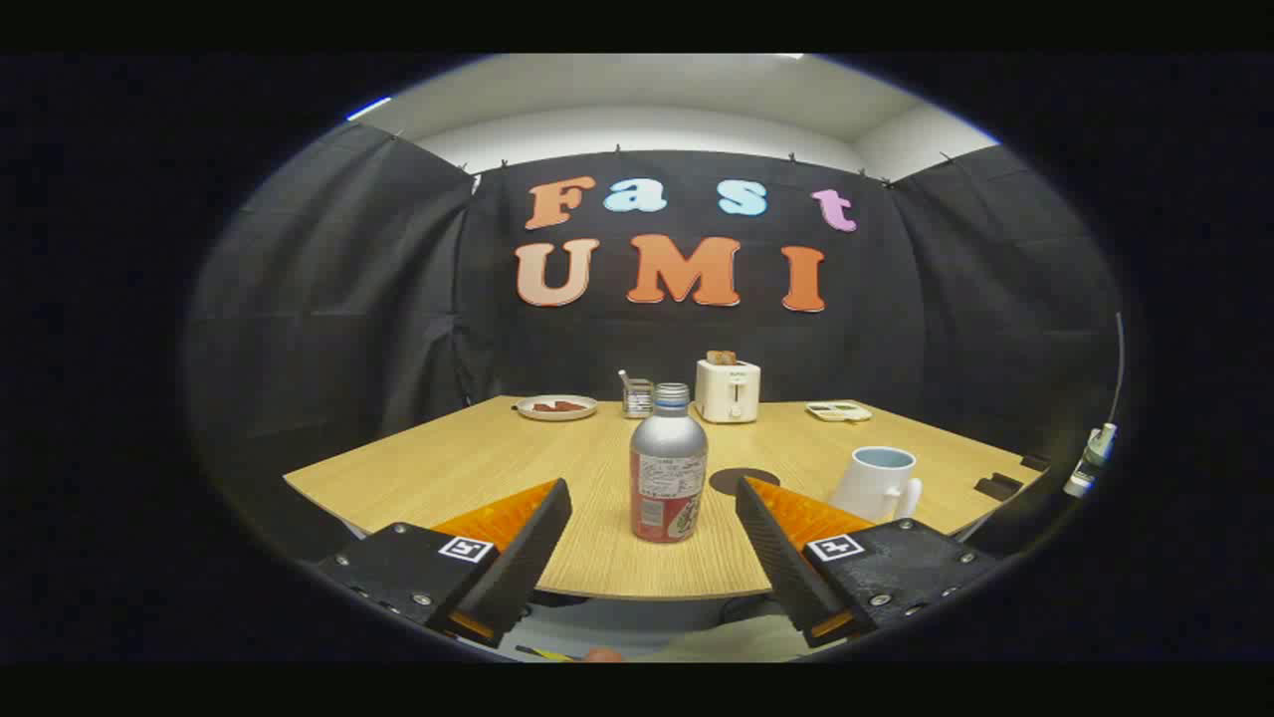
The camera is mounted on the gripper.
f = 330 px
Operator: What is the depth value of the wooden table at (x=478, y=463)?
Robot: Around 42.3 centimeters.
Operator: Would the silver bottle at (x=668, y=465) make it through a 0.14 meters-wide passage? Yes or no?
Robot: Yes.
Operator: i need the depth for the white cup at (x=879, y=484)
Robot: Around 22.3 centimeters.
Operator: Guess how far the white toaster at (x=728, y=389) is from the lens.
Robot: Around 64.9 centimeters.
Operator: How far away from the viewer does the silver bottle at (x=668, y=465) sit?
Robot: Around 22.5 centimeters.
